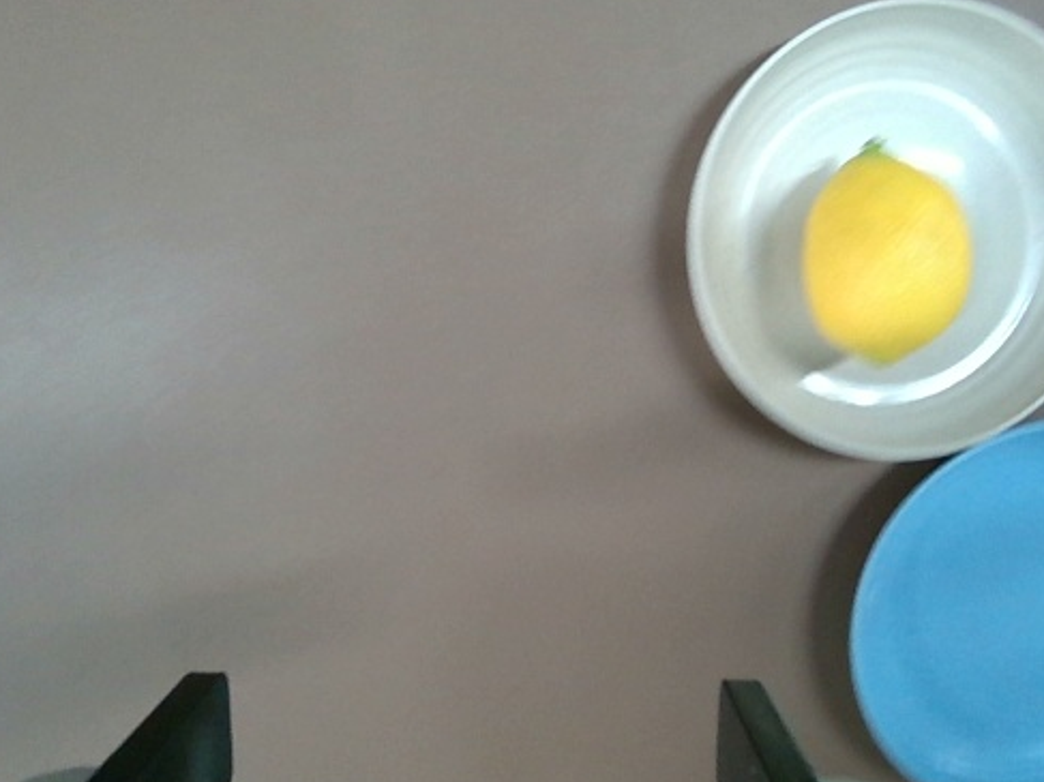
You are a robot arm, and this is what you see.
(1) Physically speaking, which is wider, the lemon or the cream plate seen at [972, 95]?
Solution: The cream plate
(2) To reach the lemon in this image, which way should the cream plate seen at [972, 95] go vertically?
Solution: Down
